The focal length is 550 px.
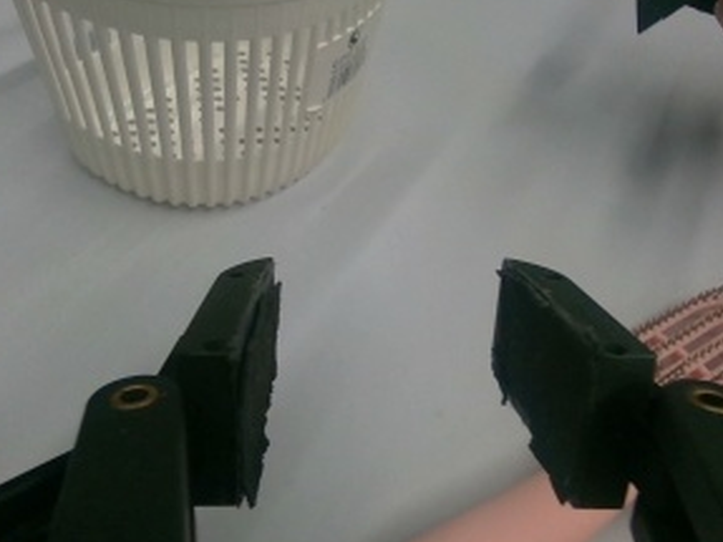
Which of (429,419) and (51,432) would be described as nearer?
(51,432)

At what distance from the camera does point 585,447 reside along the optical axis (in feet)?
0.244

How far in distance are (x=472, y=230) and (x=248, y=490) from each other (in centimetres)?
20.4

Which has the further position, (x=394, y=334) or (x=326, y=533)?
(x=394, y=334)

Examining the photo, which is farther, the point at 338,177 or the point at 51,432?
the point at 338,177

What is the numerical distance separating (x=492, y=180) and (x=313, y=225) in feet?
0.338

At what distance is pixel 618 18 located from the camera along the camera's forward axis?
1.420 ft

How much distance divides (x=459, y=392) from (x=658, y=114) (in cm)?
26.0

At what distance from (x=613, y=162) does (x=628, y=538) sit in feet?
0.683

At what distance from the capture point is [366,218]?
254 millimetres

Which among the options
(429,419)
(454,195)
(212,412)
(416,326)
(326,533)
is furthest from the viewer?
(454,195)

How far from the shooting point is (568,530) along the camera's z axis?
0.534 feet

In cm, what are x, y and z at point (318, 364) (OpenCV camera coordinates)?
(-1.6, 3.5, 20.4)

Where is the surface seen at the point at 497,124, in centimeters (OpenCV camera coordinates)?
(7.8, -8.5, 31.9)

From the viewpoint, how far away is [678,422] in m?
0.064

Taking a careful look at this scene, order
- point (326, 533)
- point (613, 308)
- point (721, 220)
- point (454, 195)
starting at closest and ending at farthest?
point (326, 533) < point (613, 308) < point (454, 195) < point (721, 220)

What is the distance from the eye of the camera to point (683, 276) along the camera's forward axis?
271mm

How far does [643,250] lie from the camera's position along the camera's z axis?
0.908 ft

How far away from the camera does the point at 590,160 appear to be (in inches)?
12.41

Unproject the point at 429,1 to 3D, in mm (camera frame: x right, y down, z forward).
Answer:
(49, -195, 395)

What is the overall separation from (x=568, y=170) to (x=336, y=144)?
0.429 feet

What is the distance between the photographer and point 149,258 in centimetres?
21.8

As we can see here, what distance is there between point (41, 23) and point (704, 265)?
0.305m
